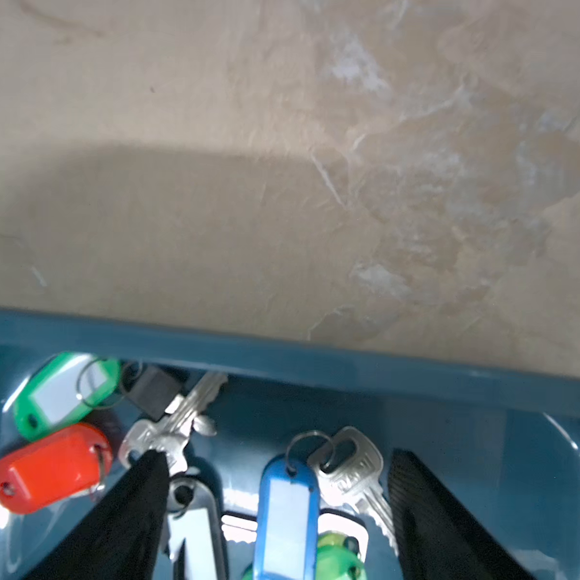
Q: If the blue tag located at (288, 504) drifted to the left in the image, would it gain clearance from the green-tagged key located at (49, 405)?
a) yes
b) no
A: b)
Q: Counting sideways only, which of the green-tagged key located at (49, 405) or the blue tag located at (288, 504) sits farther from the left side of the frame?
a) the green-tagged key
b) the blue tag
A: b)
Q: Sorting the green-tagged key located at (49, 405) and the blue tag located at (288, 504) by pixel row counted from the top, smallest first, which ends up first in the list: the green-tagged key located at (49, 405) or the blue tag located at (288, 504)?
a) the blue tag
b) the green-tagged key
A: b)
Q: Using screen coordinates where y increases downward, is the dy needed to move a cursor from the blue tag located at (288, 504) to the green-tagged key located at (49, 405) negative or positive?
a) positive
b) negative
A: b)
